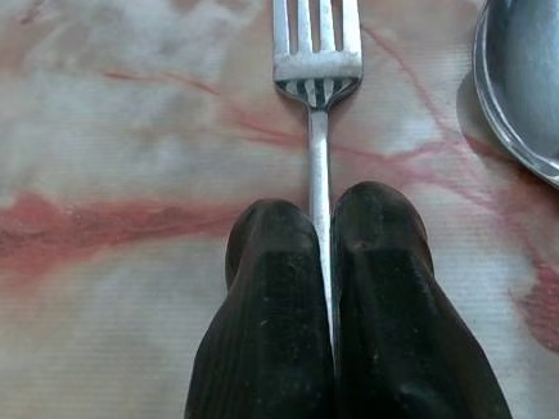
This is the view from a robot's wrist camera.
farthest of the spot at (x=180, y=337) and the spot at (x=144, y=30) - the spot at (x=144, y=30)
farthest of the spot at (x=88, y=91) and the spot at (x=342, y=140) - the spot at (x=88, y=91)
farthest of the spot at (x=17, y=70) and the spot at (x=202, y=253) - the spot at (x=17, y=70)
the fork near (x=316, y=54) observed depth - 5.5 inches
range to the spot at (x=39, y=129) - 5.6 inches
measured distance the spot at (x=17, y=70) to the fork near (x=316, y=54) - 3.6 inches
